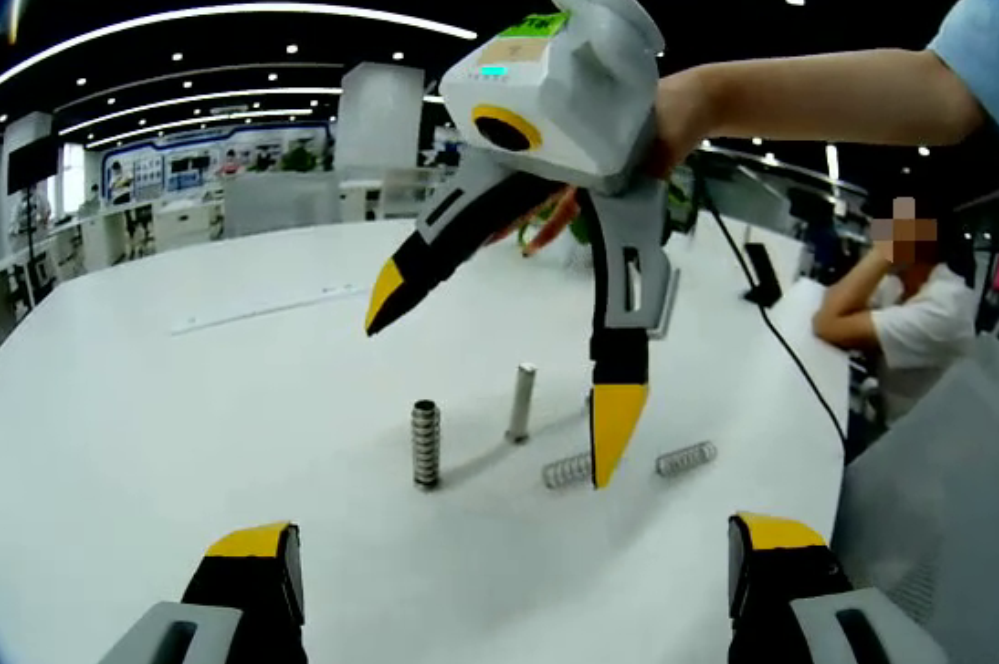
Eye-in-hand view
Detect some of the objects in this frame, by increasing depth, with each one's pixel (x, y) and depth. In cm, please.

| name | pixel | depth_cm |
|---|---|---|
| metal spring | [424, 415] | 19.5 |
| metal spring | [578, 467] | 24.0 |
| metal spring | [682, 460] | 25.1 |
| silver metal bolt | [519, 420] | 26.1 |
| black phone | [767, 290] | 75.3 |
| green plant | [298, 157] | 252.2 |
| black monitor | [808, 207] | 385.6 |

